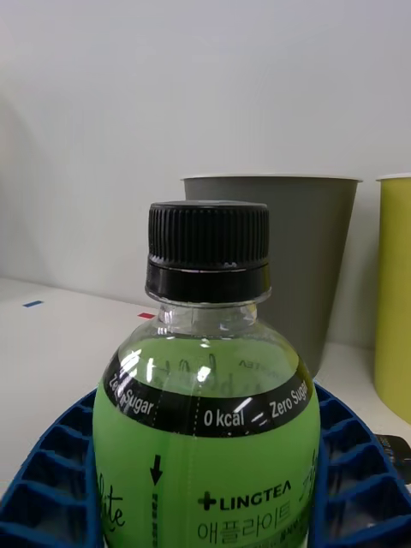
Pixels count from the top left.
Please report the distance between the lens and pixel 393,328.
Roughly 32.4 cm.
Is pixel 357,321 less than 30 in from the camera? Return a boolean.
true
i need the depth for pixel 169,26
Around 50.1 cm.
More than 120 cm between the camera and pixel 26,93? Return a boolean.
false
